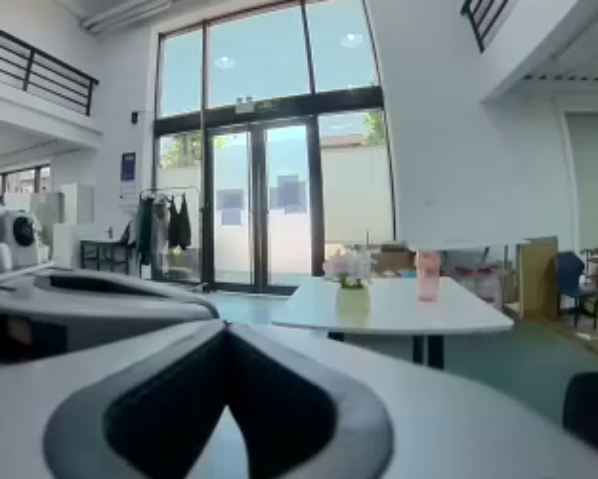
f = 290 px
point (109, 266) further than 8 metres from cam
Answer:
No
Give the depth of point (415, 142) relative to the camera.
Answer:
3.31 metres
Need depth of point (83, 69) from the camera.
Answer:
3.53 metres
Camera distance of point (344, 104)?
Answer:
3.67 metres
